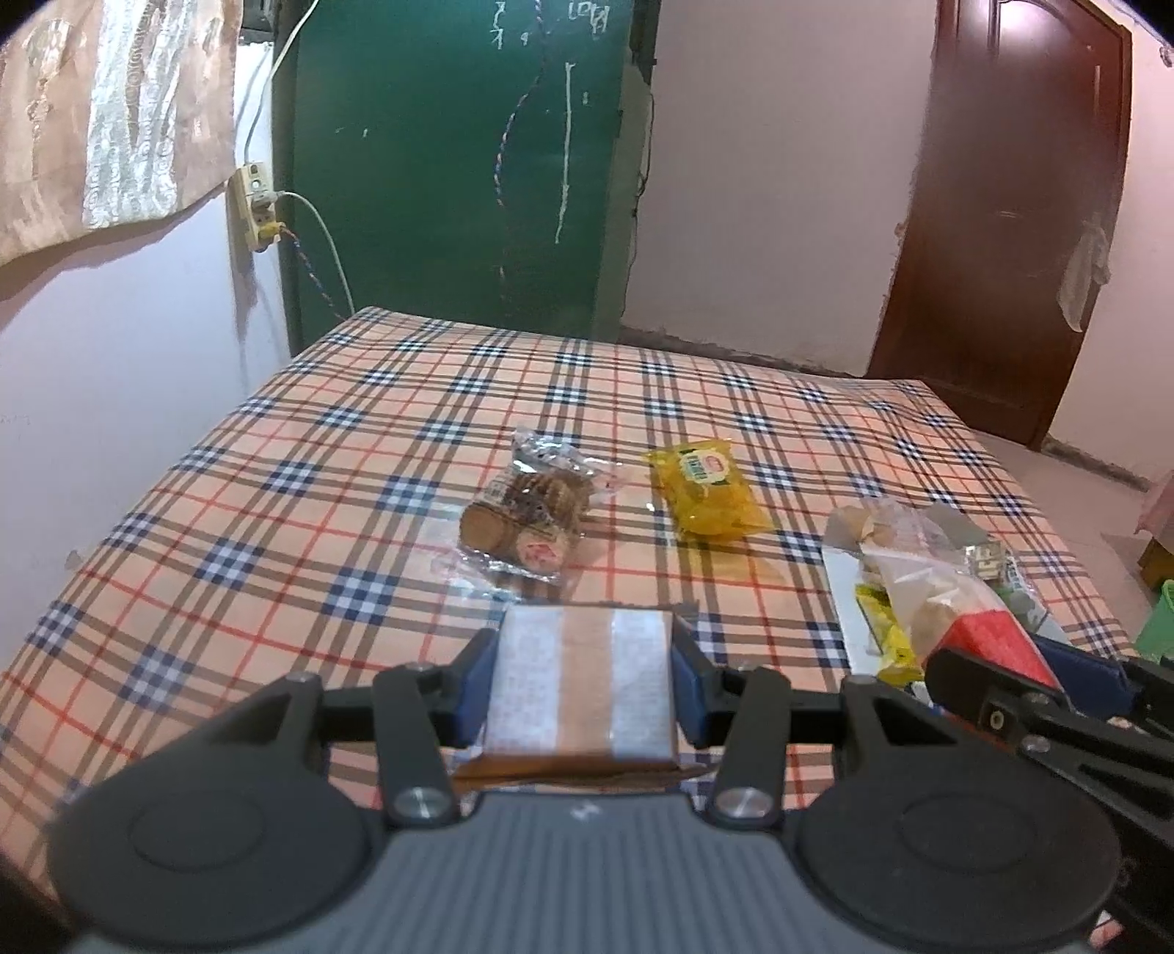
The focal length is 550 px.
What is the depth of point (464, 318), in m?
0.863
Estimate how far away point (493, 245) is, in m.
0.790
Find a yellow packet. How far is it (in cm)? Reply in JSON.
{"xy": [703, 485], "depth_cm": 36.5}
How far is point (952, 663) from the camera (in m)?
0.129
